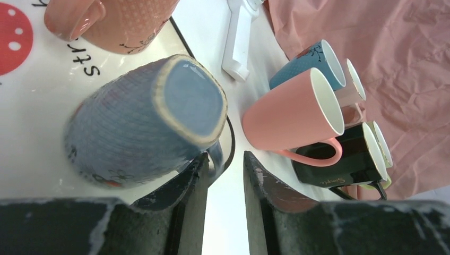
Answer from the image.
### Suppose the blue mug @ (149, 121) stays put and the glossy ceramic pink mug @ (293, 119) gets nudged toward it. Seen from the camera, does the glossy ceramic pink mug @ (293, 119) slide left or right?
left

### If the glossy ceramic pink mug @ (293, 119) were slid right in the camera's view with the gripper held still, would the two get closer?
no

